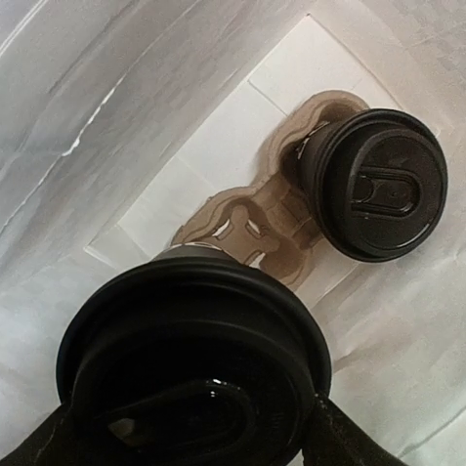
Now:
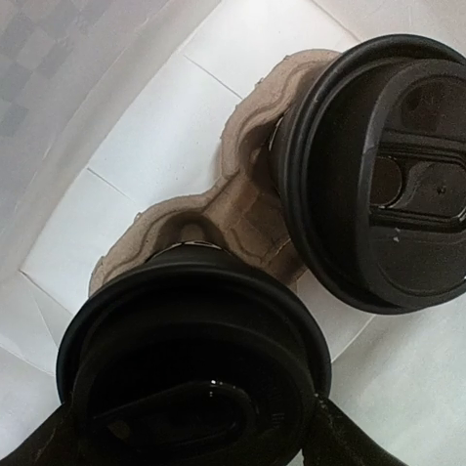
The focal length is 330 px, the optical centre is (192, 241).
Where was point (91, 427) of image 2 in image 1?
on the gripper
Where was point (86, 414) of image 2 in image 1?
on the gripper
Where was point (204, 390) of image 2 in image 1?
on the gripper
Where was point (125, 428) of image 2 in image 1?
on the gripper
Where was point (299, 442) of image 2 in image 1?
on the gripper
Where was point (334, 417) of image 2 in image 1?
on the gripper
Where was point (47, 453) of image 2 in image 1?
on the gripper
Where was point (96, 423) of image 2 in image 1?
on the gripper
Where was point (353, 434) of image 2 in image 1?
on the gripper
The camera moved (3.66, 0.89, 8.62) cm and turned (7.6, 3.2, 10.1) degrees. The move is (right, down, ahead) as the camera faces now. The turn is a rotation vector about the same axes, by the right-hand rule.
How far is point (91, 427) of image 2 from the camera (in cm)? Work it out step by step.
In image 1: it moves with the camera, so can't triangulate
Estimated depth ~ 7.8 cm
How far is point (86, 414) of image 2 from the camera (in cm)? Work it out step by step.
In image 1: it moves with the camera, so can't triangulate
Estimated depth ~ 7.7 cm
